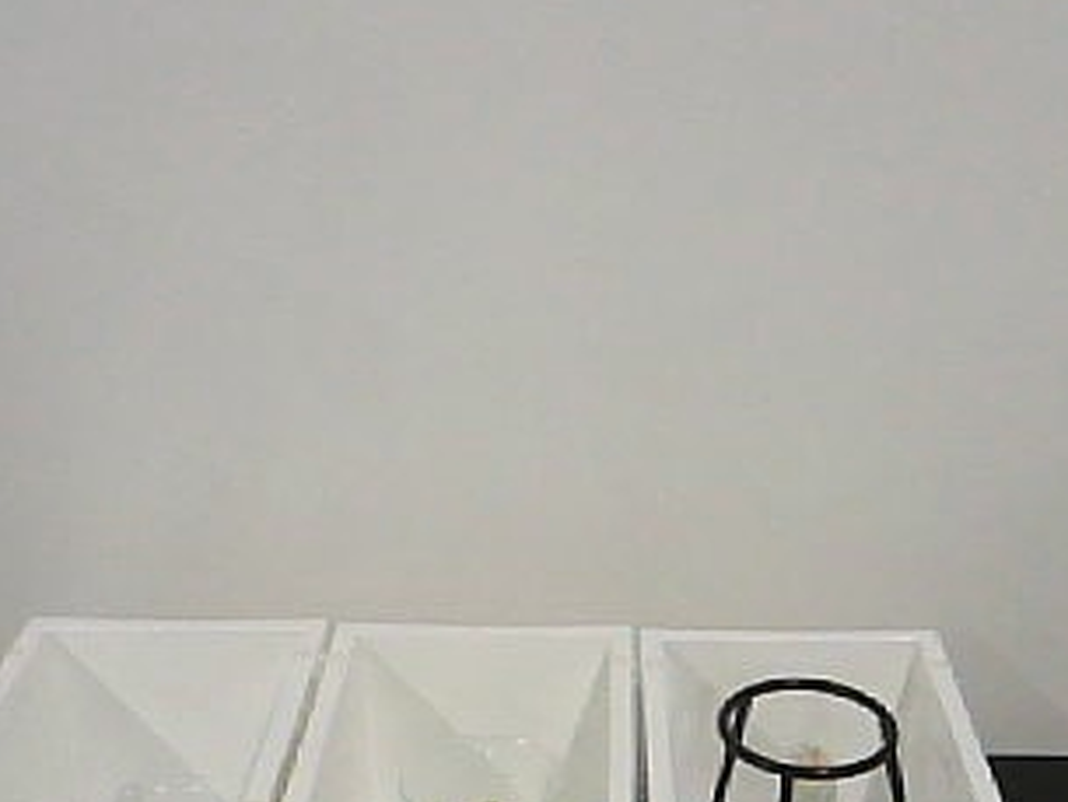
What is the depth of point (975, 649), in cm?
95.7
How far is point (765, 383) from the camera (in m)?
0.900
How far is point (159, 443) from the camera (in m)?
0.917
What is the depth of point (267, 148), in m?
0.853
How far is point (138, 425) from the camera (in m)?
0.911
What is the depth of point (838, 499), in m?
0.923
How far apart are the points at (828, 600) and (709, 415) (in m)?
0.126
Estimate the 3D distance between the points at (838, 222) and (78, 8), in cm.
38.5
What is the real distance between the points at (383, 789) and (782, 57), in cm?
42.7
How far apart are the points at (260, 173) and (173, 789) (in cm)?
32.6
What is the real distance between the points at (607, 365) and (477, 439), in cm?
8.0
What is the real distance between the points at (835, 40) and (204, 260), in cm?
33.2
